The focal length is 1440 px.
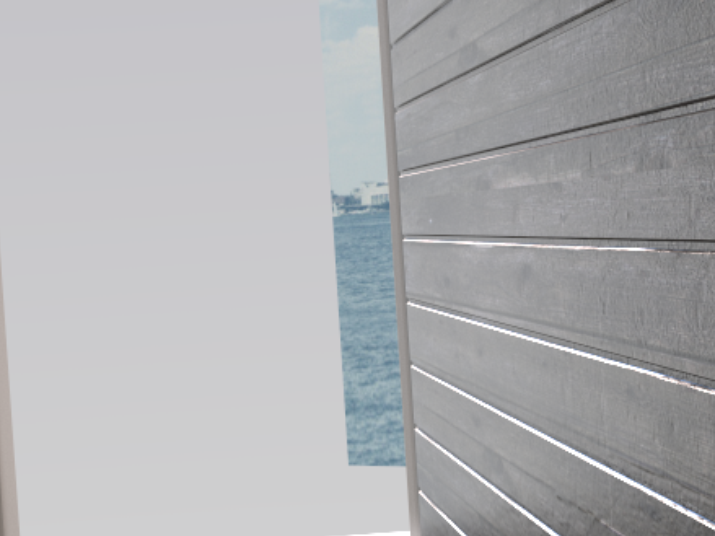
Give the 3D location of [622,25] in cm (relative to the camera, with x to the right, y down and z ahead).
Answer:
(27, -25, 151)

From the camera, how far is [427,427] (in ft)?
9.08

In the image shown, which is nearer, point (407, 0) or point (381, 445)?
point (407, 0)

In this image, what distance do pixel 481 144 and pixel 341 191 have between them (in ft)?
106

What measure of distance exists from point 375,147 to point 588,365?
32556 mm

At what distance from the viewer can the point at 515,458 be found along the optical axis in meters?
2.09

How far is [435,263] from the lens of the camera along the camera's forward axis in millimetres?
2576

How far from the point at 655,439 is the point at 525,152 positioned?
54 centimetres

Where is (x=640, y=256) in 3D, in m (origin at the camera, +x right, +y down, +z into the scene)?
(0.29, -0.01, 1.50)

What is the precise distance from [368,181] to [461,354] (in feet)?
105

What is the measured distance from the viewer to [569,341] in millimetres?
1789

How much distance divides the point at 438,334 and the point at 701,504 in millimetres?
1225

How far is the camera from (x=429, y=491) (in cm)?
280

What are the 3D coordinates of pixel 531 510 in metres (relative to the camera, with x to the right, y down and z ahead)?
(0.24, 0.34, 2.04)

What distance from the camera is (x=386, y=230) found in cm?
3414

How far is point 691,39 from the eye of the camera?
1329 millimetres

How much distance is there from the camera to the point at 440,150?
8.09ft

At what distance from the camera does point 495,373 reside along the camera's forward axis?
7.14 ft

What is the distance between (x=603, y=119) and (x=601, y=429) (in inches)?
13.9
